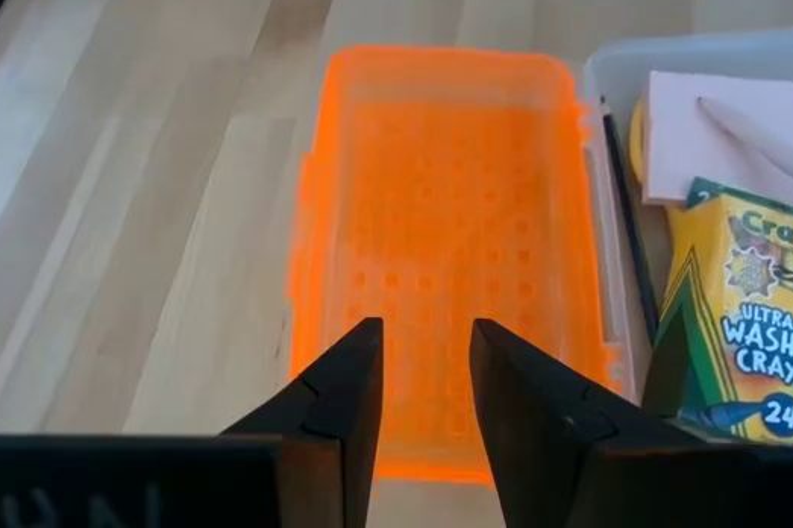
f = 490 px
1. What's the sideways correction so the jaws line up with the green-and-yellow crayon box @ [766, 323], in cm? No need to be exact. Answer in JSON. Use signs: + is left.
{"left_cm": -14}
2. Is the gripper going to be short of the green-and-yellow crayon box @ [766, 323] even after moving 10 centimetres in the direction it points? Answer in JSON.
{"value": false}
